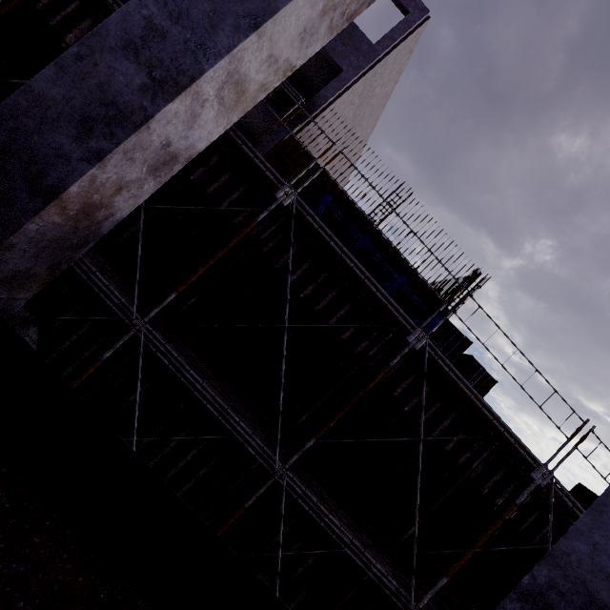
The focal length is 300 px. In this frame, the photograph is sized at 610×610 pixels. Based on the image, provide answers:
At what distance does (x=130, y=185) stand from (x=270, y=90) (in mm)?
1339

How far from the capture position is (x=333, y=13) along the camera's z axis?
2.28 m

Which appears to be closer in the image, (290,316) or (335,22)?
(335,22)

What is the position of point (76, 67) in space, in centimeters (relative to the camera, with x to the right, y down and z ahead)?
(-134, -139, 179)

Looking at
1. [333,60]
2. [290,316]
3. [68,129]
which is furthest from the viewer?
[333,60]

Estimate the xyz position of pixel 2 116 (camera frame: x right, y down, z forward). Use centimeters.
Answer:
(-174, -108, 175)

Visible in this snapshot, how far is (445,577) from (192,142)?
874 centimetres

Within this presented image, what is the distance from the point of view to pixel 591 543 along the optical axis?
7.97 feet

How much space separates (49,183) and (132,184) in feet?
1.61

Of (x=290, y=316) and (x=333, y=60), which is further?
(x=333, y=60)

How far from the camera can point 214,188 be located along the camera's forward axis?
7.64 metres

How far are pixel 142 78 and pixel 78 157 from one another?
60 cm

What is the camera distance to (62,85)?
1.78 meters

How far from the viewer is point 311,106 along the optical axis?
1292 cm

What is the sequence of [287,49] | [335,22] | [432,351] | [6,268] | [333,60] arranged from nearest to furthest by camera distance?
[6,268], [287,49], [335,22], [432,351], [333,60]

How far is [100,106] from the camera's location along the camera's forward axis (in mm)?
1792

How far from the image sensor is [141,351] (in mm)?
5848

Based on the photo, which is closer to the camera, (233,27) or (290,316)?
(233,27)

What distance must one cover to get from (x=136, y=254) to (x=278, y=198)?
155 inches

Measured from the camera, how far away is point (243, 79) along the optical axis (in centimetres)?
213

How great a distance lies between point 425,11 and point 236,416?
59.0 feet

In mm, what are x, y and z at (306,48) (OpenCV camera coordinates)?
(11, -1995, 2369)

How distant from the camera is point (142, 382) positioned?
7.48 m
